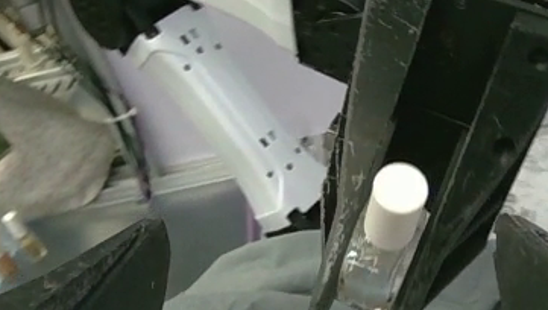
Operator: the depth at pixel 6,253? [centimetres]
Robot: 82.7 centimetres
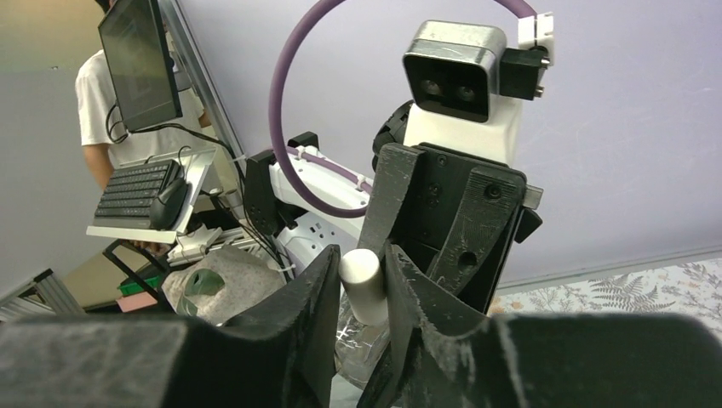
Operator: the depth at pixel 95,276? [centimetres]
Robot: 214.5 centimetres
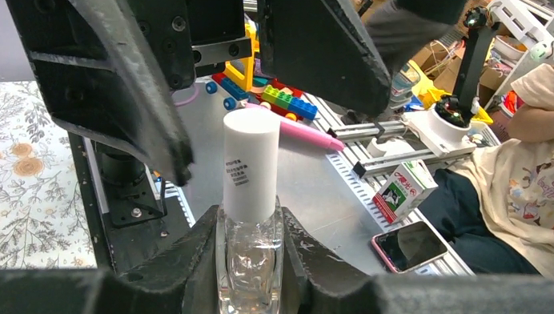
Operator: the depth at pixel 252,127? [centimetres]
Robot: 9.0 centimetres
